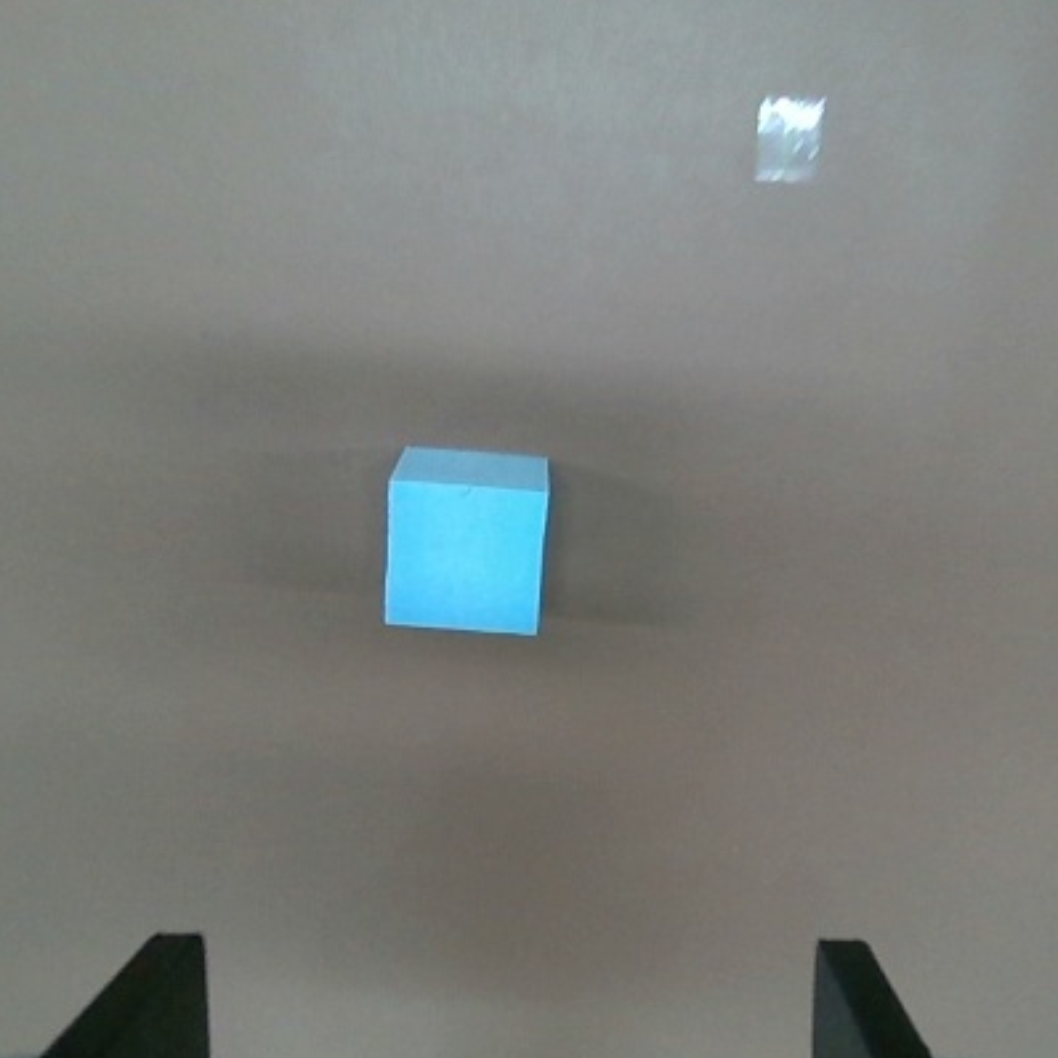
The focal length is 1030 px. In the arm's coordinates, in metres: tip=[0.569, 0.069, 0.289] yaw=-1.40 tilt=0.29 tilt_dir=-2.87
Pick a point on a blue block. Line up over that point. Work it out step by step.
Blue block: at (469, 511)
Spot straight below the gripper: (530, 493)
Offset right in the image ≈ -0.024 m
Offset up in the image ≈ -0.006 m
Image right, in the arm's axes = (cos(yaw), sin(yaw)) = (cos(-1.40), sin(-1.40)) = (0.170, -0.985)
Image up, in the arm's axes = (-sin(yaw), cos(yaw)) = (0.985, 0.170)
Move = offset right × image right + offset up × image up = -0.024 × (0.170, -0.985) + (-0.006) × (0.985, 0.170) = (-0.010, 0.023) m
Target = tip + move = (0.569, 0.069) + (-0.010, 0.023) = (0.559, 0.092) m
Length of the move = √((-0.010)² + 0.023²) = 0.025 m
Lined up to begin with (within 0.02 m)? 0.025 ≥ 0.02, so no
